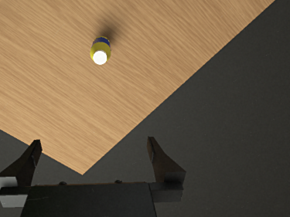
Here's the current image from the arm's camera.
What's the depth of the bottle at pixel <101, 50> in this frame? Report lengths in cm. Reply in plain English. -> It's roughly 40.2 centimeters from the lens.
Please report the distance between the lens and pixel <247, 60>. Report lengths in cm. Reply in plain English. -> About 137.3 centimeters.
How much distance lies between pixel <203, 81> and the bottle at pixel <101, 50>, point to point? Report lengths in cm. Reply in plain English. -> They're about 110.7 centimeters apart.
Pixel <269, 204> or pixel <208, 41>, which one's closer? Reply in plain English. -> Pixel <208, 41> sits closer.
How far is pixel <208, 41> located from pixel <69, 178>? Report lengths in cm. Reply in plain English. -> Close to 163.7 centimeters.
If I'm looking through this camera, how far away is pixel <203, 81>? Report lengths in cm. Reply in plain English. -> It's 140.1 centimeters away.
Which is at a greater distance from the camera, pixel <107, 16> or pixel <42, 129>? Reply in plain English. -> Pixel <42, 129> is the more distant one.
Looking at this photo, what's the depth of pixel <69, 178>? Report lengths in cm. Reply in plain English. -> Its depth is about 169.2 centimeters.
